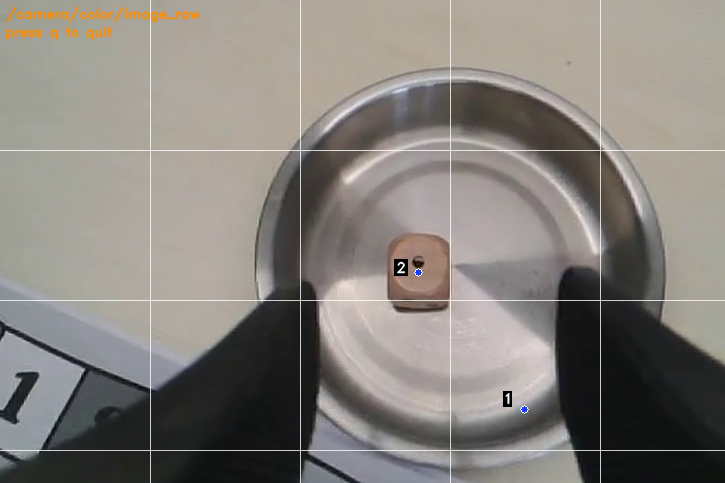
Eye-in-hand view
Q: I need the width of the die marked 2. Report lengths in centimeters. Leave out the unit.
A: 2.7
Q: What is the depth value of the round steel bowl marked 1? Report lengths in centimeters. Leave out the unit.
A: 31.2
